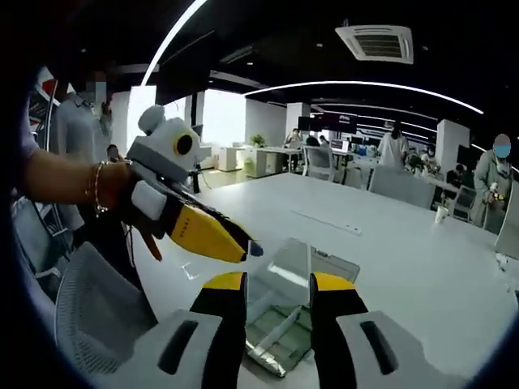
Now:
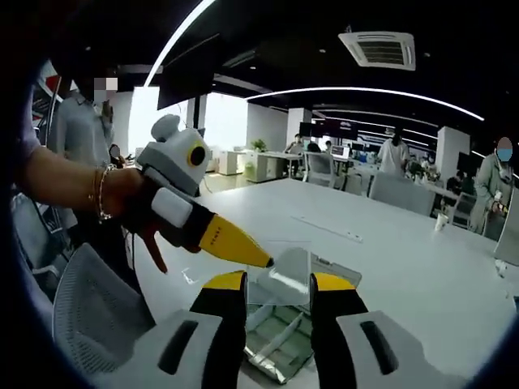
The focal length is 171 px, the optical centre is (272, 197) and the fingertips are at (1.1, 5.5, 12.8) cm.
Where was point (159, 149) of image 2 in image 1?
[146, 142]
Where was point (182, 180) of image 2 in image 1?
[169, 170]
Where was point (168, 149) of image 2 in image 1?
[155, 141]
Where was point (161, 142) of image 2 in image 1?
[149, 135]
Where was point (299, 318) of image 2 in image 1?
[298, 311]
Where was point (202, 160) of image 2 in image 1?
[189, 149]
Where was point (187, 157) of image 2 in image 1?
[174, 146]
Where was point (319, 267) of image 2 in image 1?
[317, 259]
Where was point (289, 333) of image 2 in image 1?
[288, 326]
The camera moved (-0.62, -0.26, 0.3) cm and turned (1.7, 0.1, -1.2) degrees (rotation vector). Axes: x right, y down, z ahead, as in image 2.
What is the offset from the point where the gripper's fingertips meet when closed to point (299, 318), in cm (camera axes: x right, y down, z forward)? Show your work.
Match in image 1: (298, 311)
Lens distortion: too large to triangulate
Estimated depth ≈ 20.7 cm
Right of the camera ≈ 4.1 cm
Down from the camera ≈ 18.2 cm
From the fingertips = (right, down, depth) - fingertips = (4.1, 18.2, 20.7) - (1.1, 5.5, 12.8) = (3.0, 12.7, 7.9) cm
Would the fingertips close on that exact spot? no
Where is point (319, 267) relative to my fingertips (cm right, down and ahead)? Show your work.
Match in image 1: (317, 259)
Lens distortion: small
With the camera's turn undone = (317, 259) rotated by (-1.7, -0.1, 1.2) degrees = (316, 266)
Disparity in x = 316 - 319 = -3 px, too small to triangulate
Estimated depth ≈ 29.9 cm
Right of the camera ≈ 8.9 cm
Down from the camera ≈ 13.3 cm
From the fingertips = (right, down, depth) - fingertips = (8.9, 13.3, 29.9) - (1.1, 5.5, 12.8) = (7.8, 7.8, 17.1) cm
Would the fingertips close on that exact spot? no
